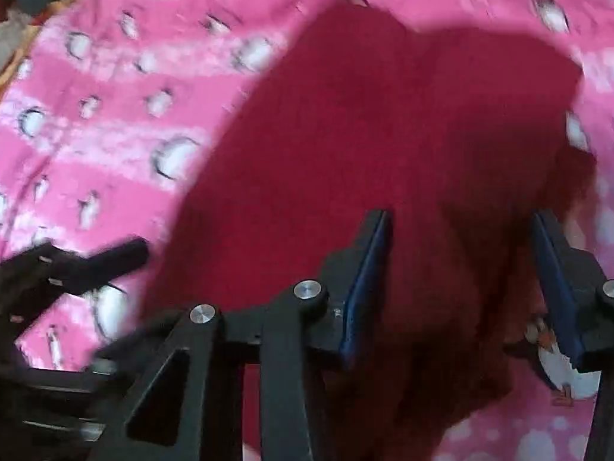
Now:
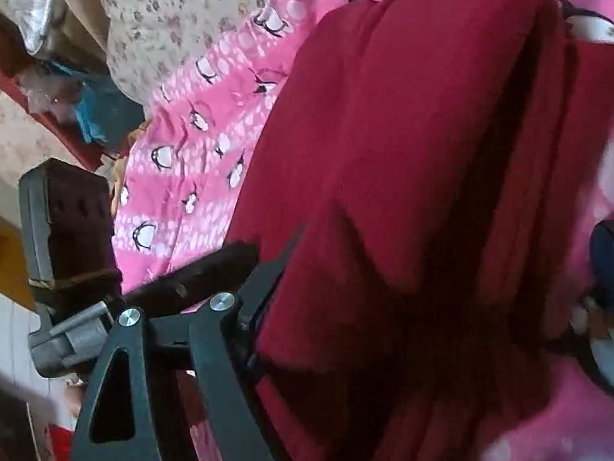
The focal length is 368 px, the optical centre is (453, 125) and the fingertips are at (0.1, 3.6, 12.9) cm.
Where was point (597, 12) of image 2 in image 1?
[574, 113]
